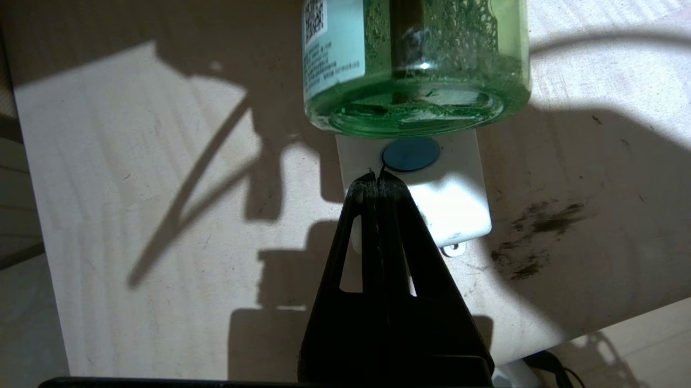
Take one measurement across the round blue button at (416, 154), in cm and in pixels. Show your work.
True size ≈ 2.1 cm
Endpoints: (381, 156), (439, 153)
Size in pixels = √((439 − 381)² + (156 − 153)²) = 58 px
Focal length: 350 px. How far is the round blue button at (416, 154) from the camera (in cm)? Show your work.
Distance = focal length × true size ÷ size in pixels = 350 × 2.1 ÷ 58 = 12.7 cm
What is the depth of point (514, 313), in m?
0.165
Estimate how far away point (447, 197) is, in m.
0.133
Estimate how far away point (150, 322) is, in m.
0.167
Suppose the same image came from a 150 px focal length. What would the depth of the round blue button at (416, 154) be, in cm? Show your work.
Distance = focal length × true size ÷ size in pixels = 150 × 2.1 ÷ 58 = 5.4 cm
